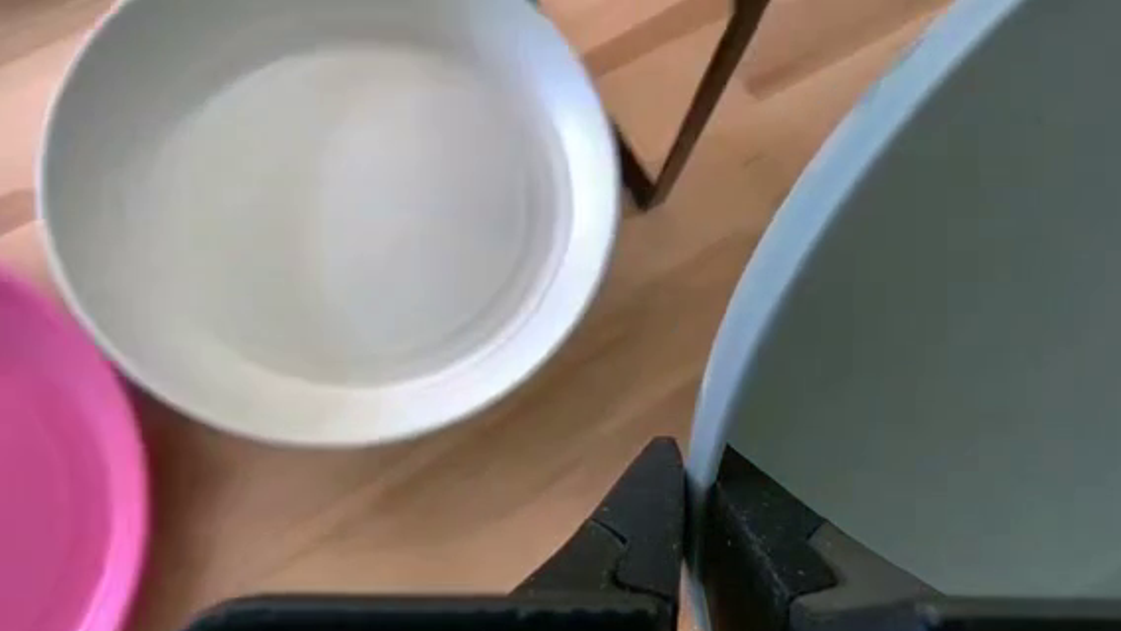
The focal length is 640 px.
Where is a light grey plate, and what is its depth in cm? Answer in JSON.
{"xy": [324, 211], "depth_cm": 24.9}
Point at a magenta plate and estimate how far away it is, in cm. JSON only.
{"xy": [48, 513], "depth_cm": 21.5}
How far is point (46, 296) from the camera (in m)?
0.208
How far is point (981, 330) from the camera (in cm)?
12.1
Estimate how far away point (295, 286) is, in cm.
24.2
